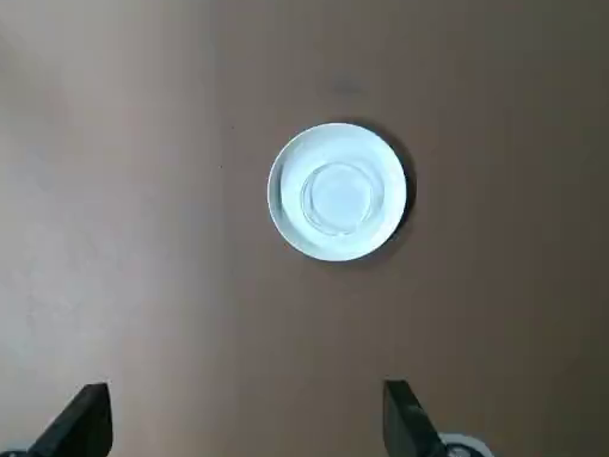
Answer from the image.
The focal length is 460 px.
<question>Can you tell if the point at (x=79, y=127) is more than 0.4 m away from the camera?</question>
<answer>yes</answer>
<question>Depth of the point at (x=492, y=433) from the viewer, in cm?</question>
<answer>68</answer>
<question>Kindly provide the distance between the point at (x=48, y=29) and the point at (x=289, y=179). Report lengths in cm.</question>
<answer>40</answer>
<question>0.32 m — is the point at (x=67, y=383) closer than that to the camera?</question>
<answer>no</answer>
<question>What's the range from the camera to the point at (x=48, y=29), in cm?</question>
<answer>62</answer>
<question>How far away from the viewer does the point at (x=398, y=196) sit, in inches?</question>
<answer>25</answer>
